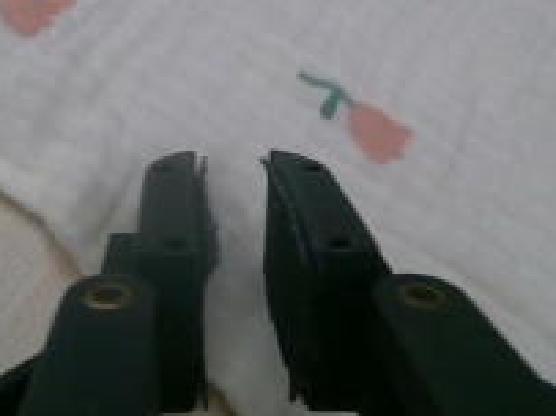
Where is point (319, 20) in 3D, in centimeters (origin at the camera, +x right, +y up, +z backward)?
(1.0, 4.8, -15.4)

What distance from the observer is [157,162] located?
0.095 metres

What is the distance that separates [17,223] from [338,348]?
2.65 inches

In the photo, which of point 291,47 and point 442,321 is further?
point 291,47

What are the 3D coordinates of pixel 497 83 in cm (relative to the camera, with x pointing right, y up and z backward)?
(5.5, 3.2, -16.2)

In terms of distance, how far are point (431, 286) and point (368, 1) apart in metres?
0.108

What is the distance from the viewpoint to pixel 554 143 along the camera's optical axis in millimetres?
159

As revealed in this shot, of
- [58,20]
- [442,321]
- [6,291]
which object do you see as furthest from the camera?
[58,20]

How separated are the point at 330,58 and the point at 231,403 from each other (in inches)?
3.48

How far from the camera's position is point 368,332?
0.076 m

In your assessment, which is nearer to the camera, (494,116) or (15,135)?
(15,135)

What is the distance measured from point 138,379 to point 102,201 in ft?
0.218

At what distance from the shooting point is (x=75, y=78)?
0.125m

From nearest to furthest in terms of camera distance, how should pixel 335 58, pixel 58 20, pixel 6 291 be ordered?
1. pixel 6 291
2. pixel 58 20
3. pixel 335 58

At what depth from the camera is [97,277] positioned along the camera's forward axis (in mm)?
70

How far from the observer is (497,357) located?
0.210 ft

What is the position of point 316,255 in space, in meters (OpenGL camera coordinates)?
(0.004, -0.006, -0.075)

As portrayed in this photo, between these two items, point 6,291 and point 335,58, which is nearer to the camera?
point 6,291

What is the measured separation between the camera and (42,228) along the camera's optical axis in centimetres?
11.1

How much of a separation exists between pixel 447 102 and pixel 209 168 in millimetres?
71

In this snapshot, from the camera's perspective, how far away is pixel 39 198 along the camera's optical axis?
112 mm

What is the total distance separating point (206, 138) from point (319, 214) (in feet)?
0.163

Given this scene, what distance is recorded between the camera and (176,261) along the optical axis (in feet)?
0.240
